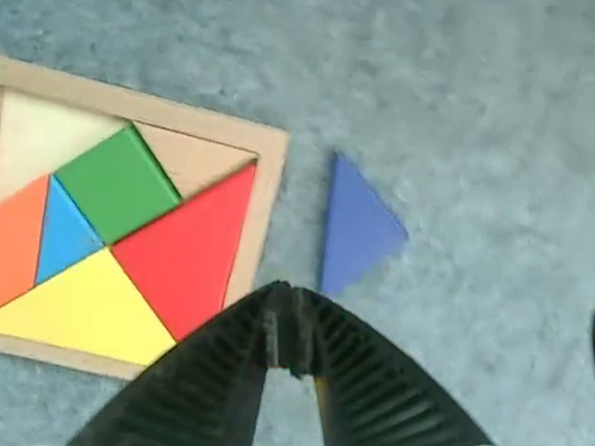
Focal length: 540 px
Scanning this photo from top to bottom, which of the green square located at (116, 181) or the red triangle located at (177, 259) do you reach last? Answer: the red triangle
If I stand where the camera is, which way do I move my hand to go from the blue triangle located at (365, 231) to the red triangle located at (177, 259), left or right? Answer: left
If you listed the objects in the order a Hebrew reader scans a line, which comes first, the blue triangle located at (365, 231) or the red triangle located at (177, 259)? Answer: the blue triangle
